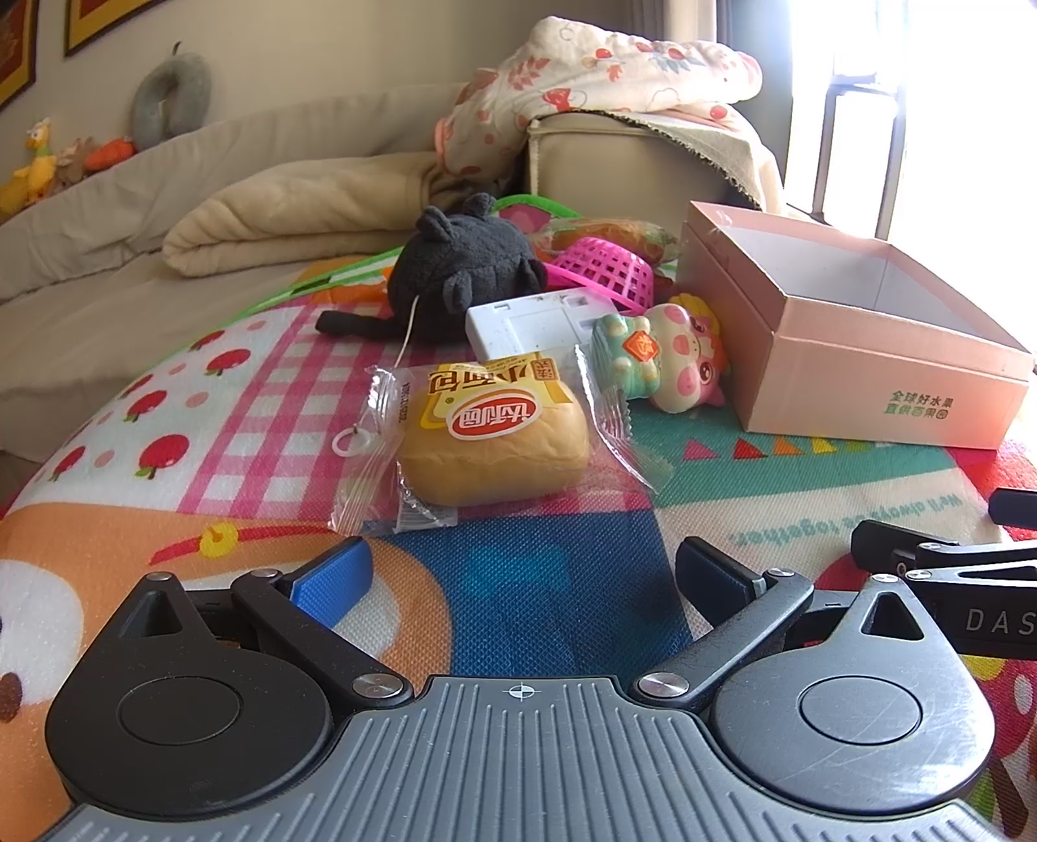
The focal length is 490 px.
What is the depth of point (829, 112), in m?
2.144
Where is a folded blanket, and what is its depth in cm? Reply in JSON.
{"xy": [312, 214], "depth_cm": 56.5}
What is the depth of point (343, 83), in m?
0.944
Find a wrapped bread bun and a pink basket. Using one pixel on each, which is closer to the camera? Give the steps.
Wrapped bread bun: pixel (494, 447), depth ≈ 15.4 cm
Pink basket: pixel (606, 269), depth ≈ 25.0 cm
Comparison: 15.4 < 25.0
Answer: wrapped bread bun
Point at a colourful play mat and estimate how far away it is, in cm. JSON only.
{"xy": [195, 402], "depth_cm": 22.5}
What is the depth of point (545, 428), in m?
0.156
